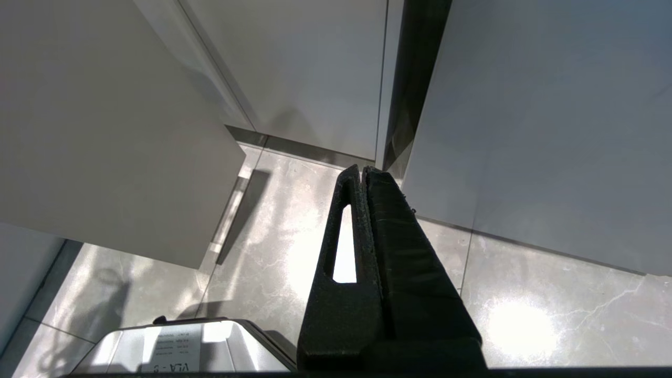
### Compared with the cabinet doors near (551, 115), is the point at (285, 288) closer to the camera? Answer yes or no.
No.

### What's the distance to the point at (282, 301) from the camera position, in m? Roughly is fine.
Roughly 0.77 metres from the viewpoint.

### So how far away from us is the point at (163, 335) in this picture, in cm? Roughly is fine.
Depth: 59 centimetres.

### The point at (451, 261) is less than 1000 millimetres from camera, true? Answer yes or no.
Yes.

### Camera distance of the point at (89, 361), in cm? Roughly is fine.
Approximately 59 centimetres.

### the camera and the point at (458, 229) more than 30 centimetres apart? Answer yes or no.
Yes.

